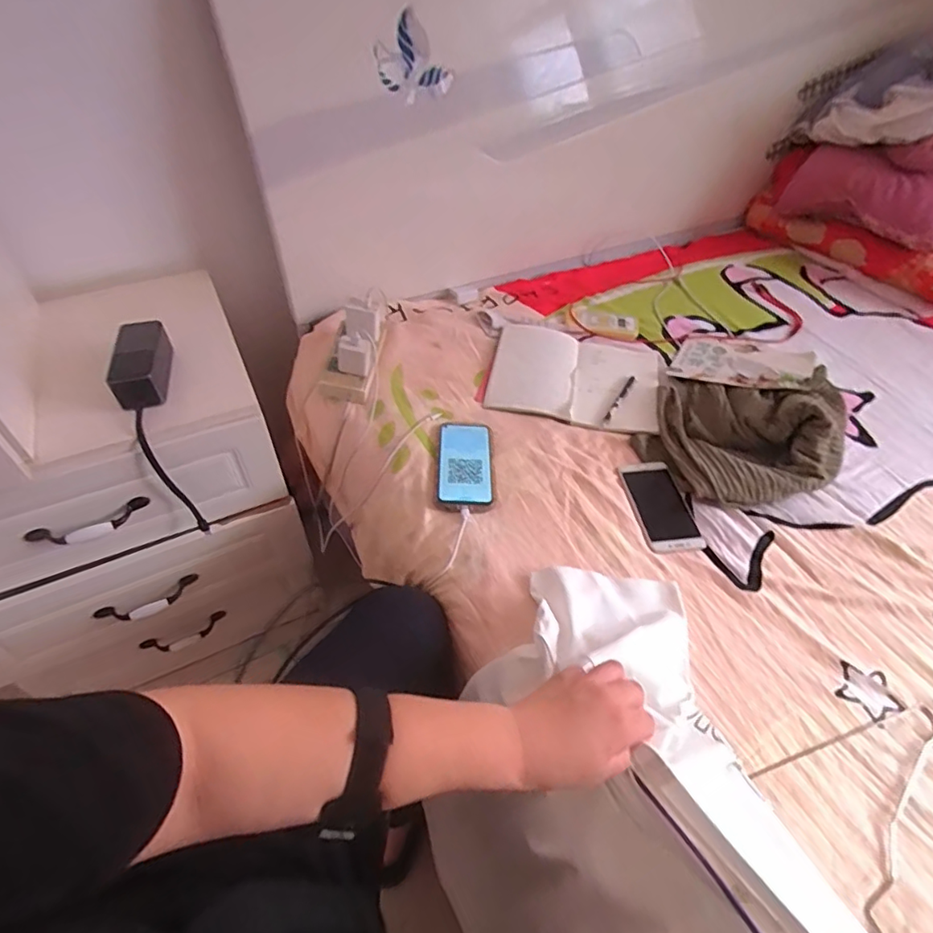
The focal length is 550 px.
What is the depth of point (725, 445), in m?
0.757
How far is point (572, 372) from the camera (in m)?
0.903
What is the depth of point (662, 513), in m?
0.747
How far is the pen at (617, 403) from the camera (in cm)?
88.3
